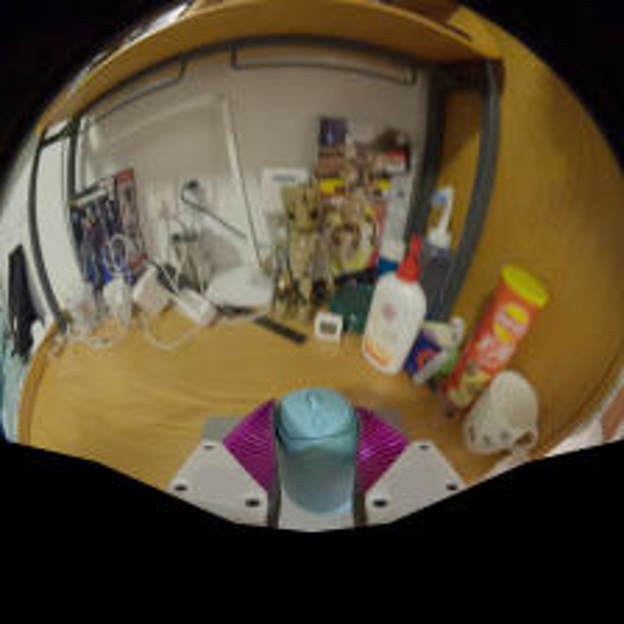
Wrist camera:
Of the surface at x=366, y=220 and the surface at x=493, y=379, the surface at x=493, y=379 is lower.
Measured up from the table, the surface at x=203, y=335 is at 0.0 cm.
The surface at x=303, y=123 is 35.0 cm above the table.
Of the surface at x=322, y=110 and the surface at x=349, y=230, the surface at x=349, y=230 is lower.
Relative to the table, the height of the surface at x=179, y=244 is 12.2 cm.
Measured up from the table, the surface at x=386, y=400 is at 0.0 cm.
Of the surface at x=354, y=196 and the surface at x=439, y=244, the surface at x=354, y=196 is higher.
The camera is 29.1 cm above the table.
